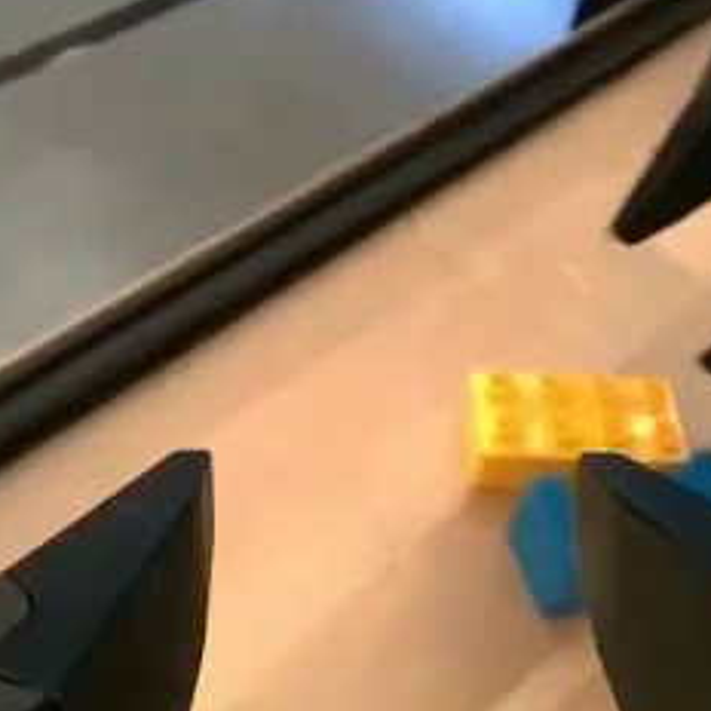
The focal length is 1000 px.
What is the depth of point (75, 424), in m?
0.318
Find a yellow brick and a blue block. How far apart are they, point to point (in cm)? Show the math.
Yellow brick: pixel (547, 418), depth ≈ 30.3 cm
Blue block: pixel (547, 510), depth ≈ 28.4 cm
Gap across the image ≈ 2.5 cm
Depth gap = 30.3 − 28.4 = 1.9 cm
Total distance = √(gap across the image² + depth gap²) = √(2.5² + 1.9²) = 3.1 cm
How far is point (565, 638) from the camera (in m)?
0.279
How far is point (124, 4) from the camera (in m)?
2.011
